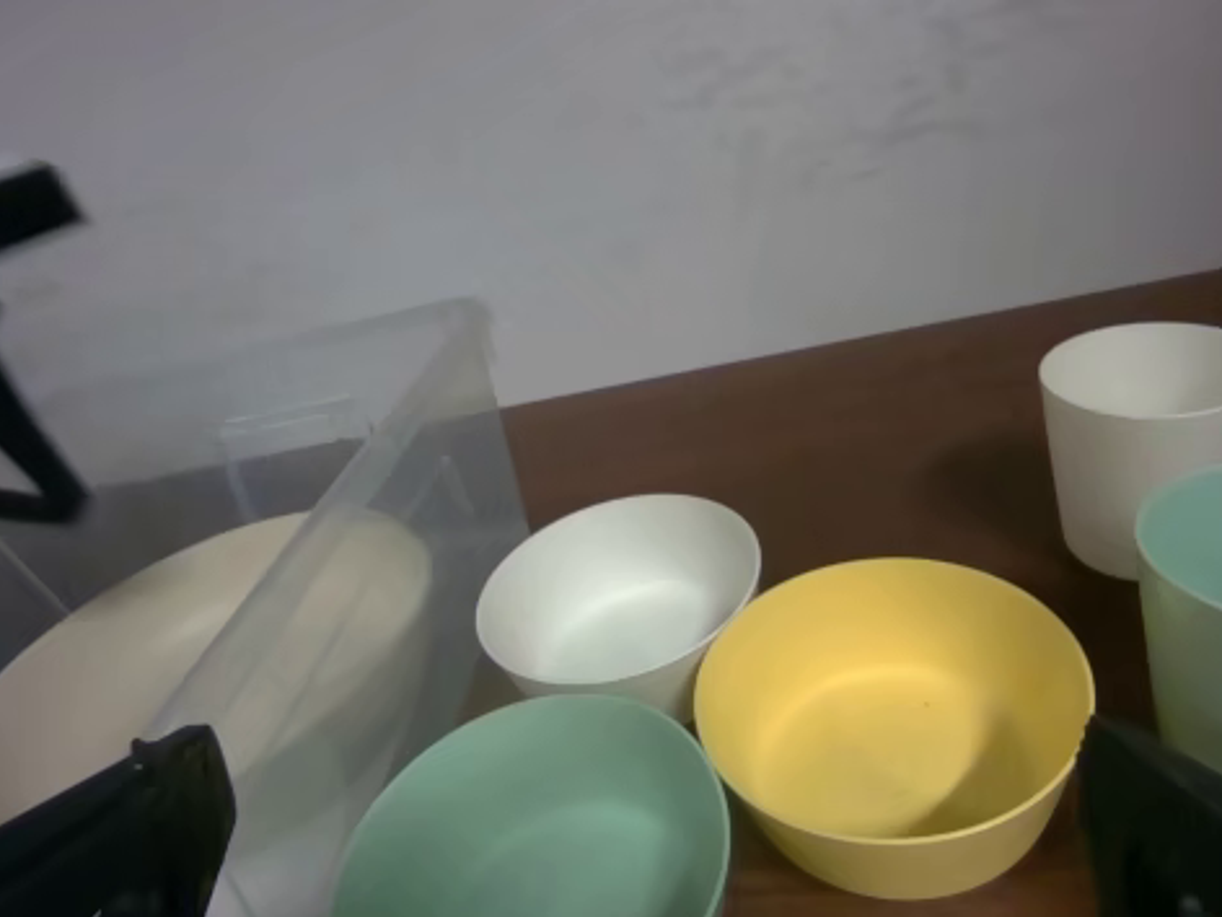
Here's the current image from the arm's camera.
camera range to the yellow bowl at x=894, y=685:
32 centimeters
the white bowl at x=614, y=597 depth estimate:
40 centimeters
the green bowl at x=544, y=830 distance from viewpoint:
30 centimeters
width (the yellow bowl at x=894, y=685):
12 centimeters
